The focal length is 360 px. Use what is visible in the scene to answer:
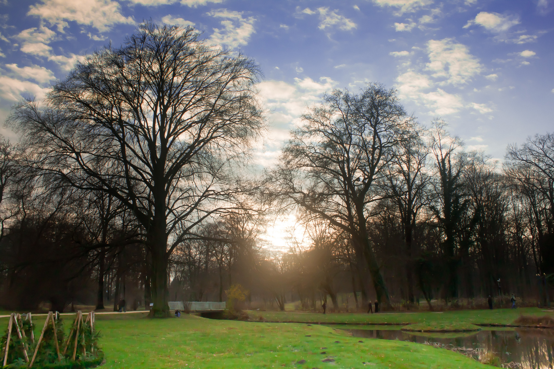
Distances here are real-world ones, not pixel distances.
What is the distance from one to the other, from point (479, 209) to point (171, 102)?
31.8m

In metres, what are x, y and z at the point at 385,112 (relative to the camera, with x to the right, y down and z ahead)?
(8.25, -5.47, 27.20)

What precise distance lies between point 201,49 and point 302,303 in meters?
40.9

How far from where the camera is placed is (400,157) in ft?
89.4

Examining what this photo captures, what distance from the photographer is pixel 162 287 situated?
20.7m

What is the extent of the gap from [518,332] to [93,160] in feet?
74.2

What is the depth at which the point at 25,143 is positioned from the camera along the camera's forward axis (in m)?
17.4

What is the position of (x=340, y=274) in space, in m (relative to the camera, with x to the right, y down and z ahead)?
(8.71, 12.30, 48.88)

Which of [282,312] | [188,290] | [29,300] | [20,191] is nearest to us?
[20,191]

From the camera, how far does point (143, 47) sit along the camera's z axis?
2006 cm

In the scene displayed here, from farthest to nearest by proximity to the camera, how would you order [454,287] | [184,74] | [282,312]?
[282,312]
[454,287]
[184,74]

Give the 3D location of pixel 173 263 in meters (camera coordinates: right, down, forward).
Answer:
(-6.66, 5.09, 23.12)

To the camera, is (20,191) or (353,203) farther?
(353,203)

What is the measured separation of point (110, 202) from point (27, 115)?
231 inches

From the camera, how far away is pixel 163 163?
70.5 ft

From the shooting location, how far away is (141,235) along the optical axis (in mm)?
20297

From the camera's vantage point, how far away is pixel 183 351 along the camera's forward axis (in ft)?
32.8

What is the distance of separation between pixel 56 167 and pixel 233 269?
3538 centimetres

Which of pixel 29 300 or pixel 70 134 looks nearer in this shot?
pixel 70 134

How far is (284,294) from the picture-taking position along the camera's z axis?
220 ft

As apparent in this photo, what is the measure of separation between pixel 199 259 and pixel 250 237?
17.9 ft

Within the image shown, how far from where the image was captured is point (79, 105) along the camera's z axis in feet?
61.2
